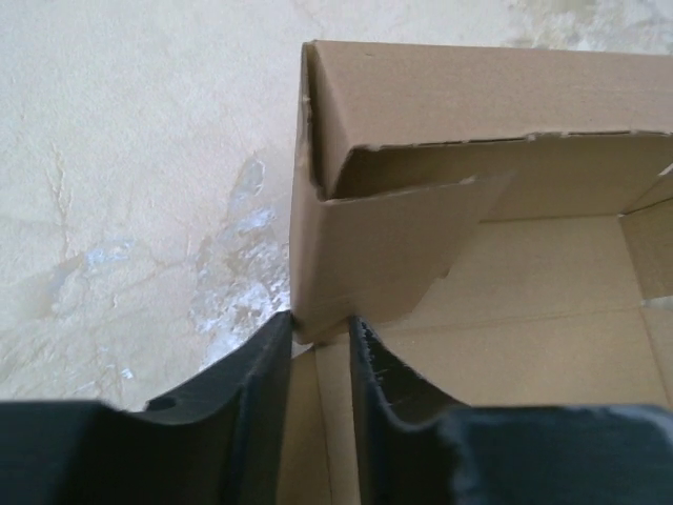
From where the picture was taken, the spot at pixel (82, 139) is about 21.0 cm away.
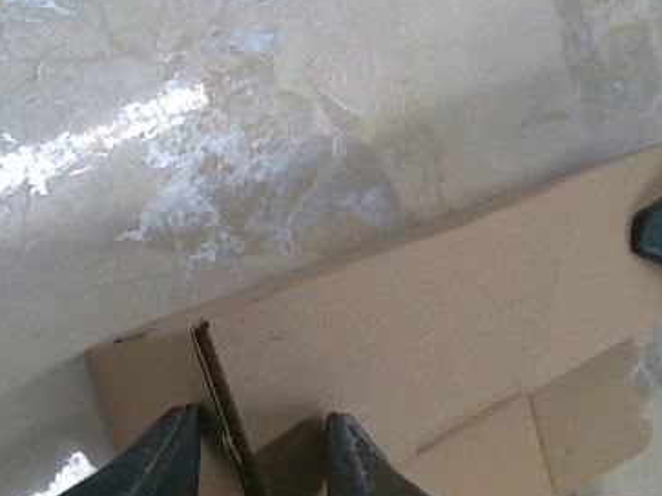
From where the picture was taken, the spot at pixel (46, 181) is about 20.8 cm away.
